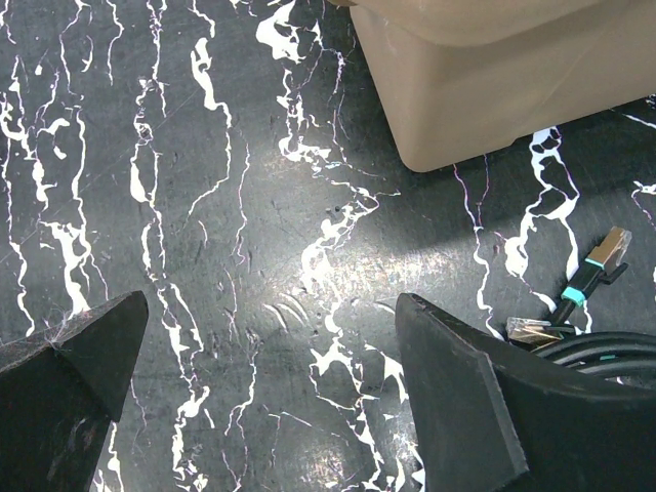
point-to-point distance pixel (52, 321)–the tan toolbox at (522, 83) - 28.1 cm
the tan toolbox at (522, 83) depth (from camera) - 16.7 cm
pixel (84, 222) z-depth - 27.2 cm
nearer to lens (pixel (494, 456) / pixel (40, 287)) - Pixel (494, 456)
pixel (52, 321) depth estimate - 26.2 cm
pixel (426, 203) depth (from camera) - 25.2 cm
